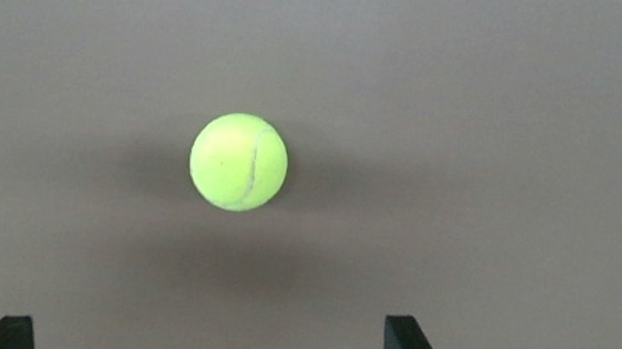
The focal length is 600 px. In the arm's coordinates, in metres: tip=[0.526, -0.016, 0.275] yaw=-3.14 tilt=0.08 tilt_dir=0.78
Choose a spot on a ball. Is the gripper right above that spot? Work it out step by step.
Ball: pixel (239, 161)
Going straight down, the gripper lands at: (251, 149)
Gap right in the picture ~ -0.007 m
Gap up in the picture ~ -0.008 m
Picture right, in the arm's axes = (cos(yaw), sin(yaw)) = (cos(-3.14), sin(-3.14)) = (-1.000, -0.002)
Picture up, in the arm's axes = (-sin(yaw), cos(yaw)) = (0.002, -1.000)
Move = gap right * picture right + gap up * picture up = -0.007 * (-1.000, -0.002) + (-0.008) * (0.002, -1.000) = (0.007, 0.008) m
Goal = tip + move = (0.526, -0.016) + (0.007, 0.008) = (0.533, -0.008) m
Distance to move = sqrt(0.007**2 + 0.008**2) = 0.011 m
Lined up (within 0.02 m)? 0.011 < 0.02, so yes
